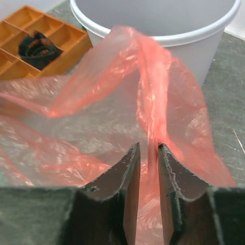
Query: Determine the left-right offset of the bin @ 190,46 from the fingertips. I need it in centimeters. Return JSON. Count right as positive.
Result: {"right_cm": 5.0}
Query: how far ahead along the gripper direction is the bin @ 190,46
I need it in centimeters. Return JSON.
Result: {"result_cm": 16.2}
